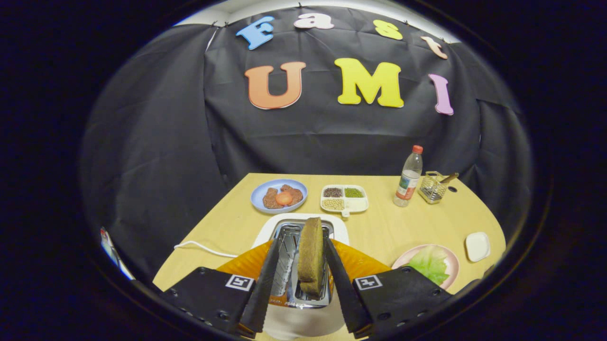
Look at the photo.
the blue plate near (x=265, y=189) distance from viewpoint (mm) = 547
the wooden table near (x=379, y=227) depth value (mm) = 367
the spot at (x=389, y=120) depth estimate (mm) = 645
